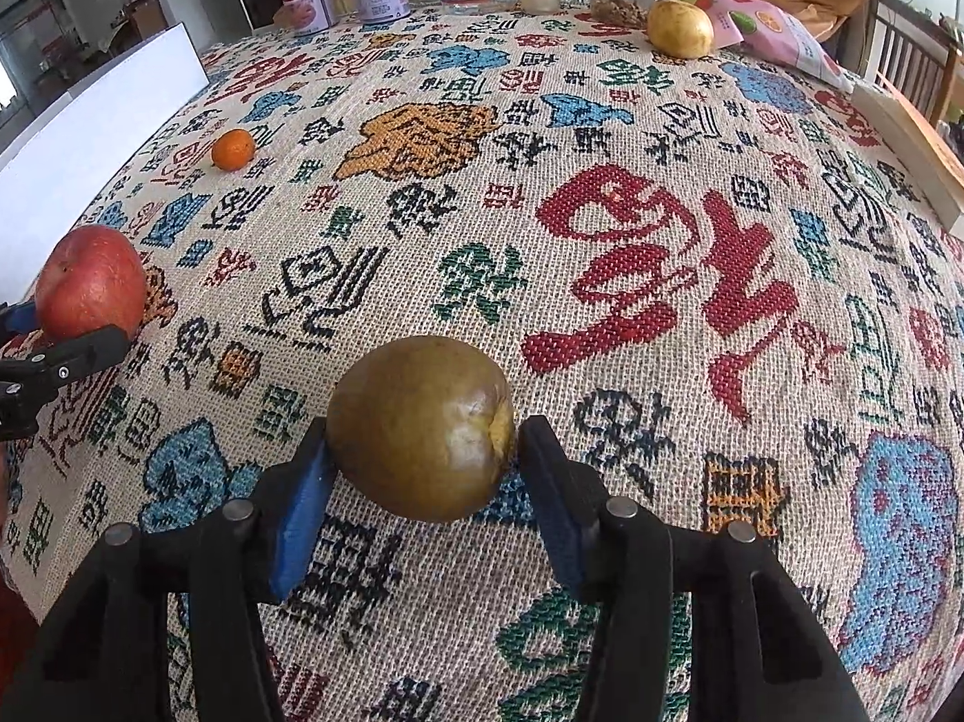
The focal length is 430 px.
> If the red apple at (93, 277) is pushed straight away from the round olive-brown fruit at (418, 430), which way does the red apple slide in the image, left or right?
left
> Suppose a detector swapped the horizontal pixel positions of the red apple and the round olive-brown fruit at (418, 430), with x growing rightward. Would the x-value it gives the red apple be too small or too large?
too large
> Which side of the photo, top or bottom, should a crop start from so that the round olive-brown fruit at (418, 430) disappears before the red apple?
bottom
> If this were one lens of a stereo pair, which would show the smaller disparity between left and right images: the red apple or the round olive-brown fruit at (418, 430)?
the red apple
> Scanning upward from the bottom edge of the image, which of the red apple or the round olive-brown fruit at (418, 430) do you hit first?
the round olive-brown fruit
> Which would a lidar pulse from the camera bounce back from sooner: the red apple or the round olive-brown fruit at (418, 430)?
the round olive-brown fruit
